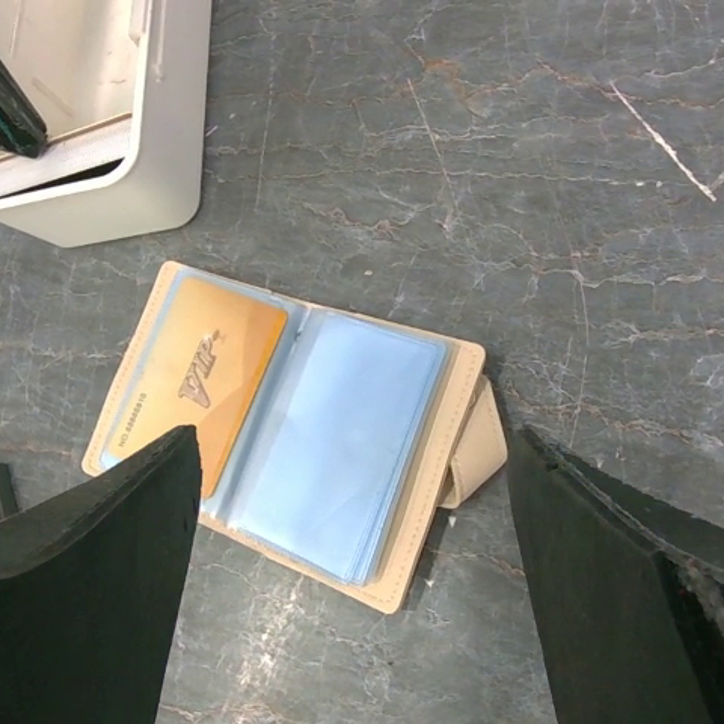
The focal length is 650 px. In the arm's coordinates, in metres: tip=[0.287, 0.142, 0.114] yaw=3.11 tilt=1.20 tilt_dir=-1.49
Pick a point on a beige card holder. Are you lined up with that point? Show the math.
Beige card holder: at (459, 456)
Spot straight below the gripper: (430, 483)
Error right in the picture ≈ 0.011 m
Error up in the picture ≈ 0.009 m
Picture right, in the arm's axes = (cos(yaw), sin(yaw)) = (cos(3.11), sin(3.11)) = (-1.000, 0.032)
Picture up, in the arm's axes = (-sin(yaw), cos(yaw)) = (-0.032, -1.000)
Move = error right × picture right + error up × picture up = 0.011 × (-1.000, 0.032) + 0.009 × (-0.032, -1.000) = (-0.011, -0.009) m
New position = tip + move = (0.287, 0.142) + (-0.011, -0.009) = (0.276, 0.133) m
Length of the move = √((-0.011)² + (-0.009)²) = 0.014 m
Lined up (within 0.02 m)? 0.014 < 0.02, so yes
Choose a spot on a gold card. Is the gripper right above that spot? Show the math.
Gold card: at (219, 332)
Spot straight below the gripper: (430, 483)
Error right in the picture ≈ -0.090 m
Error up in the picture ≈ 0.068 m
Picture right, in the arm's axes = (cos(yaw), sin(yaw)) = (cos(3.11), sin(3.11)) = (-1.000, 0.032)
Picture up, in the arm's axes = (-sin(yaw), cos(yaw)) = (-0.032, -1.000)
Move = error right × picture right + error up × picture up = -0.090 × (-1.000, 0.032) + 0.068 × (-0.032, -1.000) = (0.088, -0.071) m
New position = tip + move = (0.287, 0.142) + (0.088, -0.071) = (0.375, 0.071) m
Length of the move = √(0.088² + (-0.071)²) = 0.113 m
Lined up (within 0.02 m)? 0.113 ≥ 0.02, so no
